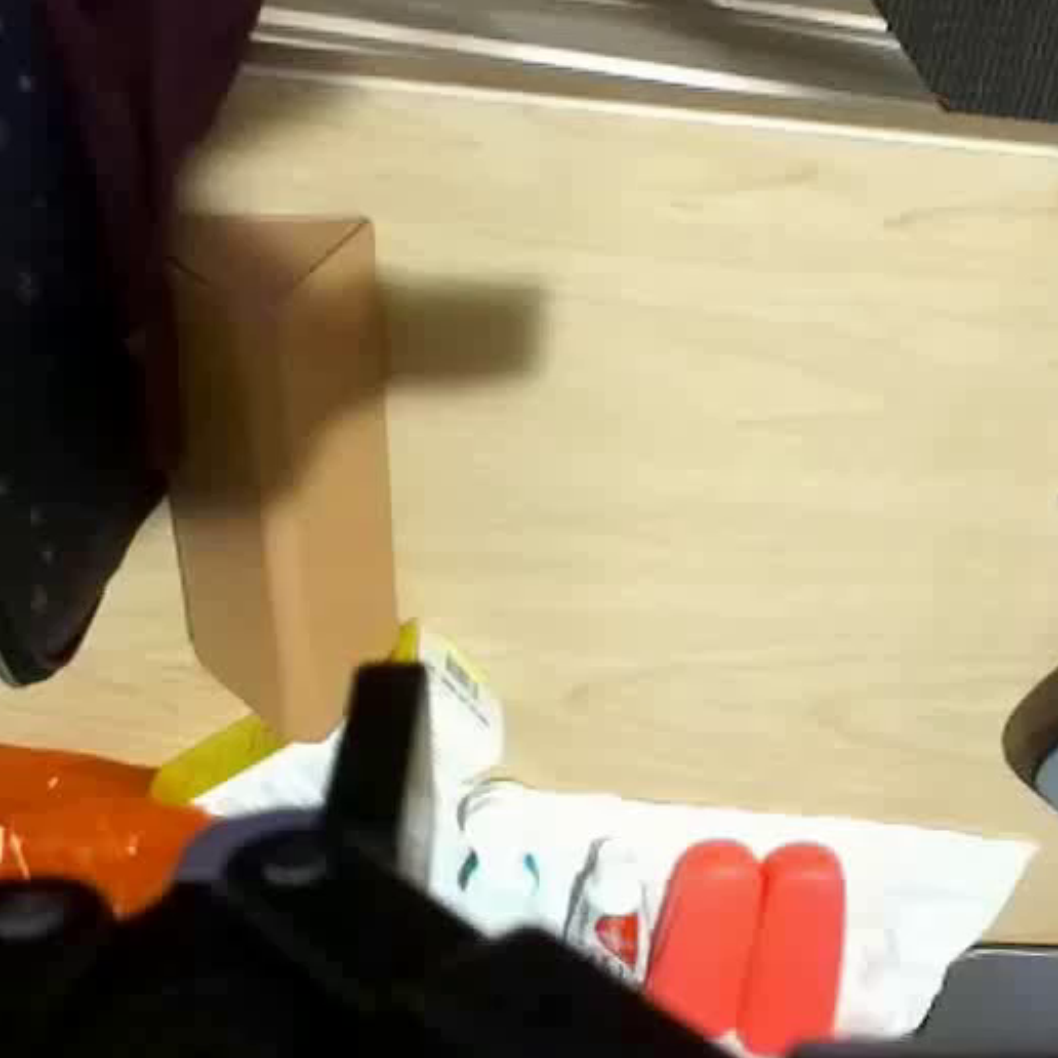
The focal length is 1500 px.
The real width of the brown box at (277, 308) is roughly 7.0 centimeters.
